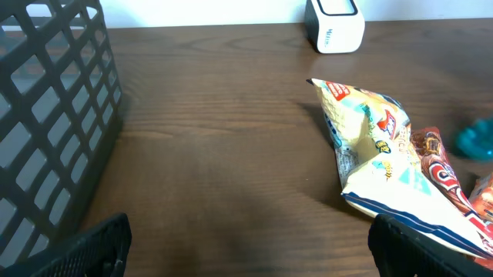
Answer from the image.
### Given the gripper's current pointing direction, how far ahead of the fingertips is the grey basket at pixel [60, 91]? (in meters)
0.103 m

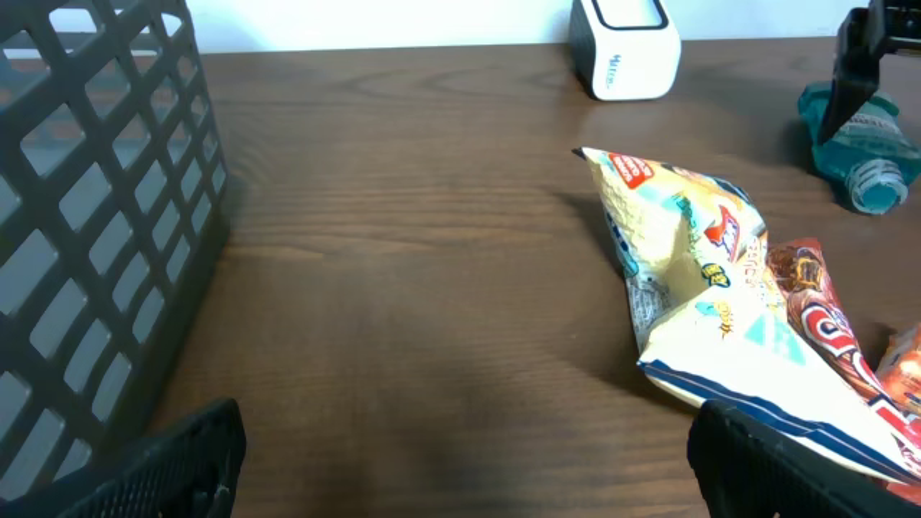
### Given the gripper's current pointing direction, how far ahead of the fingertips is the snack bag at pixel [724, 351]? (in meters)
0.077 m

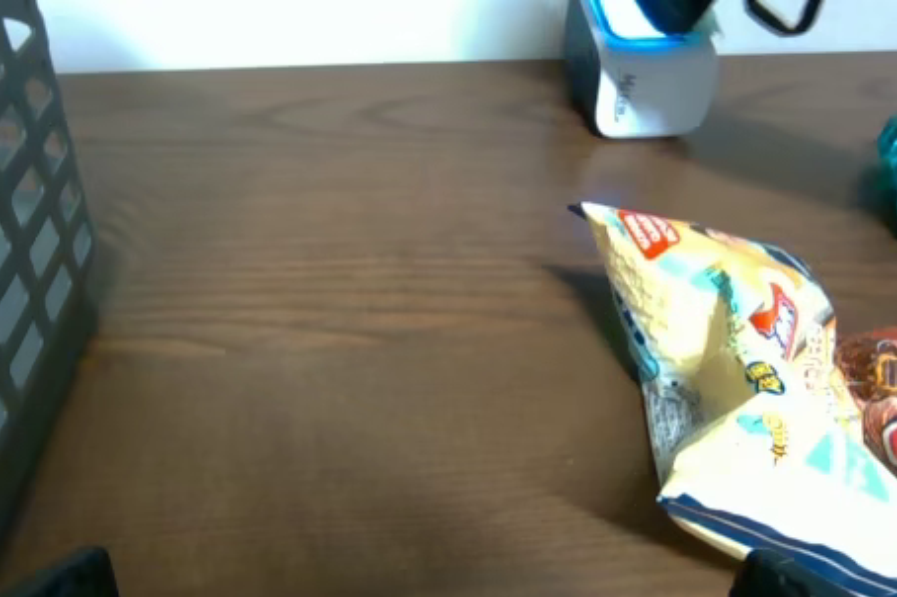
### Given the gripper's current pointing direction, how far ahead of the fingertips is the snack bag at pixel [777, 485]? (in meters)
0.077 m

